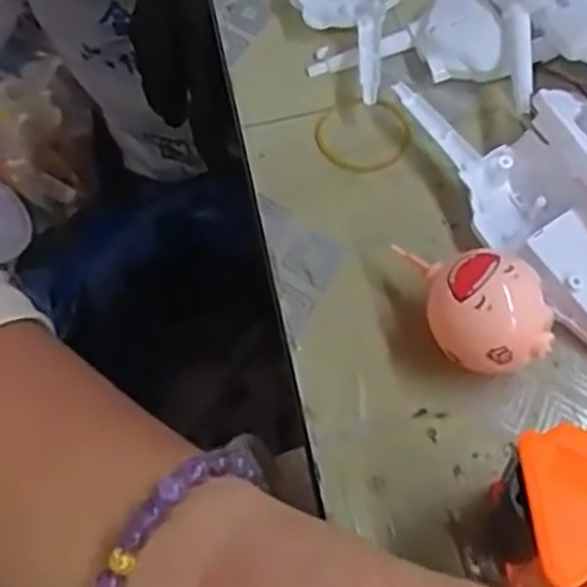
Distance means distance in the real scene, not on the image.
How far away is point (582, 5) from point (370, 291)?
17.3 cm

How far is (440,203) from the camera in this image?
377 mm

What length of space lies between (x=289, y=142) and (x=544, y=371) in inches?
6.56

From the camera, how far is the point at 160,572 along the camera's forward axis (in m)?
0.257

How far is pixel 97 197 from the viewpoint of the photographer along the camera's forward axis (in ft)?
3.505

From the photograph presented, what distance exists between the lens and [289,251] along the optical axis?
0.374 m

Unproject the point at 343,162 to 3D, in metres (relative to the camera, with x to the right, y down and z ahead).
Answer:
(0.026, -0.066, 0.396)

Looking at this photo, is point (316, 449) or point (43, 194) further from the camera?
point (43, 194)

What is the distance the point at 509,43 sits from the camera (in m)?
0.381

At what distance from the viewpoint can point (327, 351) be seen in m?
0.348

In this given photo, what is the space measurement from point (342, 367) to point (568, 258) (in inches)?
4.22

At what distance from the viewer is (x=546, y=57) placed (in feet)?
1.292

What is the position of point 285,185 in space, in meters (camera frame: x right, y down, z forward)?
(-0.004, -0.053, 0.388)

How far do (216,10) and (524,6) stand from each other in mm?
176

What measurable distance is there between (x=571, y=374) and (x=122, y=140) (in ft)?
2.723

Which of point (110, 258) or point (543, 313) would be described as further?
point (110, 258)

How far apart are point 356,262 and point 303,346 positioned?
0.045 metres

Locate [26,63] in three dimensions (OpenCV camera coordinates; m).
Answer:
(-0.333, -0.291, 0.998)

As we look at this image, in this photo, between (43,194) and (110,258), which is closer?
(110,258)

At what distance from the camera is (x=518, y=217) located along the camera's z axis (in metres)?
0.367

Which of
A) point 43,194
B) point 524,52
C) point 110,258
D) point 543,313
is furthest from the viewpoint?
point 43,194

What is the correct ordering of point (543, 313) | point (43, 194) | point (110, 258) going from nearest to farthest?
point (543, 313) → point (110, 258) → point (43, 194)

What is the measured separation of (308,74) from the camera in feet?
1.381
